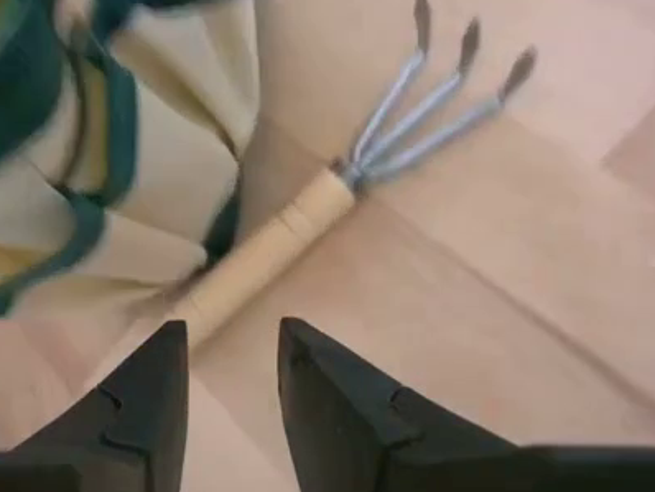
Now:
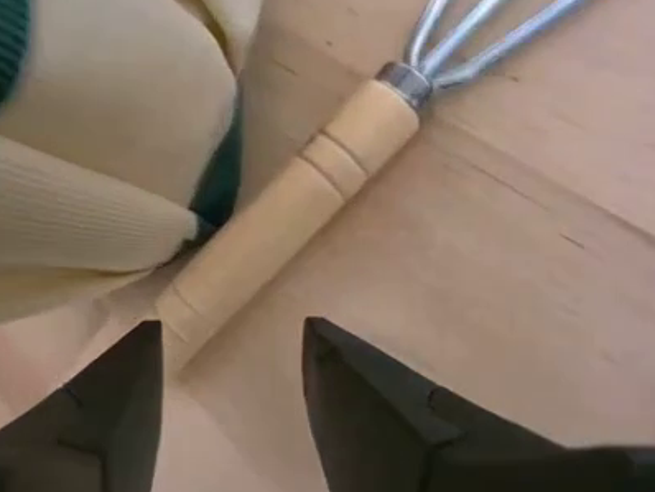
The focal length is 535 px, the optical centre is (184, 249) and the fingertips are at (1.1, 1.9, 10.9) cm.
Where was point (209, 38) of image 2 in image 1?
[221, 147]
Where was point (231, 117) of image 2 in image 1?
[234, 185]
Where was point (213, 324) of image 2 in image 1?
[213, 323]
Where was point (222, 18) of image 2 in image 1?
[230, 132]
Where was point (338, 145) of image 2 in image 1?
[300, 212]
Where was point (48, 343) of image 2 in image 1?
[93, 334]
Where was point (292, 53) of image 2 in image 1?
[279, 140]
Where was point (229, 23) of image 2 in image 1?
[235, 134]
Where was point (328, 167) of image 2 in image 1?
[293, 225]
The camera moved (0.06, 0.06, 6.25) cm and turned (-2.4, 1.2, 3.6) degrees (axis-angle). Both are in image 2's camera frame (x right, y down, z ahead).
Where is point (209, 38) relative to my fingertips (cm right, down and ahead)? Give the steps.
In image 1: (221, 147)
Lens distortion: small
With the camera's turn undone = (221, 147) rotated by (2.4, -1.2, -3.6) degrees = (203, 122)
Shift in y = 122 - 38 = 84 px
Pixels from centre = 122 - 249 = -127 px
Depth = (focal length · move down - pixels from centre · move ahead) / shift = (535 · 0.06 - (-127) · 6.25) / 84 = (32.1 - (-793.75)) / 84 = 825.85 / 84 = 9.8 cm
Right of the camera = (x - centre x) · depth / focal length = (209 - 184) · 9.8 / 535 = 0.5 cm
Down from the camera = (y - centre y) · depth / focal length = (38 - 249) · 9.8 / 535 = -3.9 cm
From the fingertips = (right, down, depth) - fingertips = (0.5, -3.9, 9.8) - (1.1, 1.9, 10.9) = (-0.6, -5.8, -1.1) cm
Would closing now pinch that exact spot? no
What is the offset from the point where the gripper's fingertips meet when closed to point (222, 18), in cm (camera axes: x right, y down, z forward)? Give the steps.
In image 1: (230, 132)
Lens distortion: small
With the camera's turn undone = (230, 132) rotated by (2.4, -1.2, -3.6) degrees = (211, 106)
Shift in y = 106 - 18 = 88 px
Pixels from centre = 106 - 249 = -143 px
Depth = (focal length · move down - pixels from centre · move ahead) / shift = (535 · 0.06 - (-143) · 6.25) / 88 = (32.1 - (-893.75)) / 88 = 925.85 / 88 = 10.5 cm
Right of the camera = (x - centre x) · depth / focal length = (222 - 184) · 10.5 / 535 = 0.7 cm
Down from the camera = (y - centre y) · depth / focal length = (18 - 249) · 10.5 / 535 = -4.5 cm
From the fingertips = (right, down, depth) - fingertips = (0.7, -4.5, 10.5) - (1.1, 1.9, 10.9) = (-0.4, -6.4, -0.4) cm
Would closing now pinch that exact spot? no
